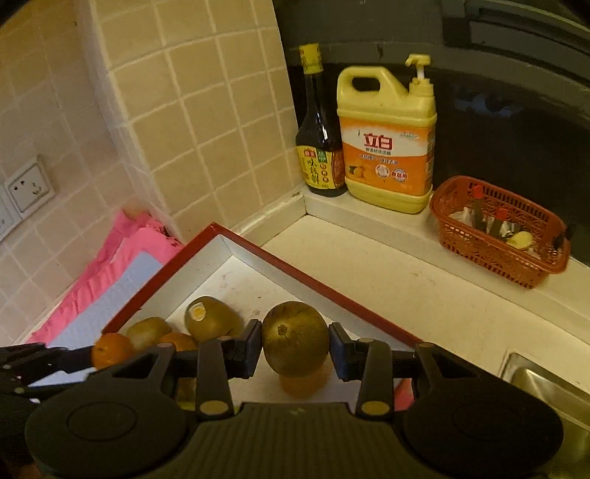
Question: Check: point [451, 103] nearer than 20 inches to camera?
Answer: Yes

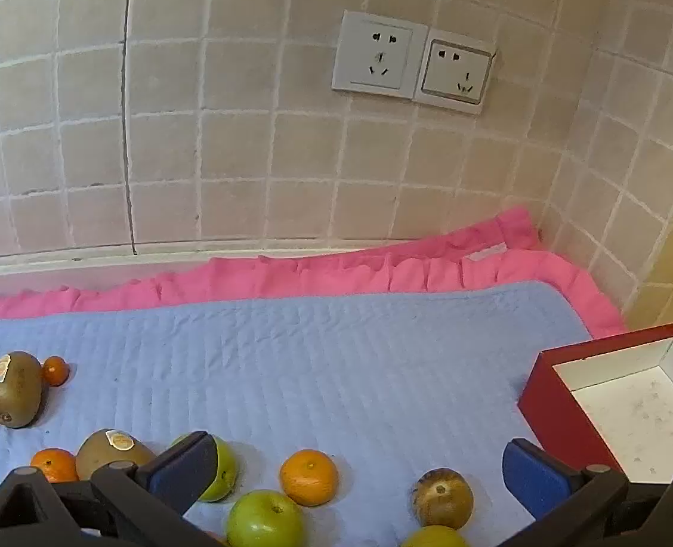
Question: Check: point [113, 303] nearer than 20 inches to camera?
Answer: Yes

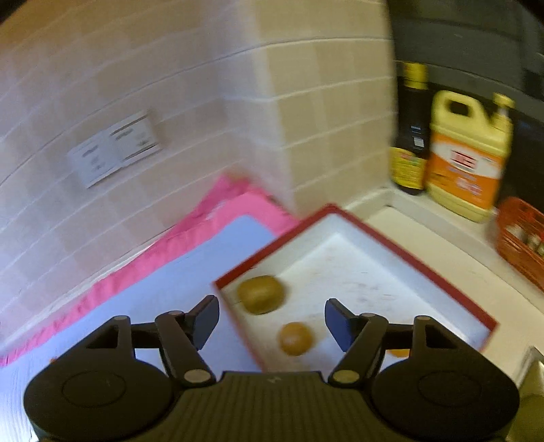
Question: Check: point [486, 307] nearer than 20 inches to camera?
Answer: Yes

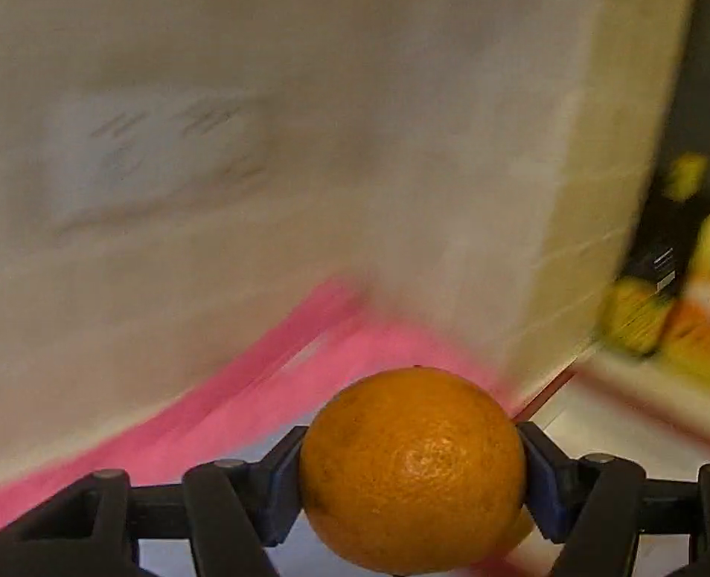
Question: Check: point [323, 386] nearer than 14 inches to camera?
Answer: No

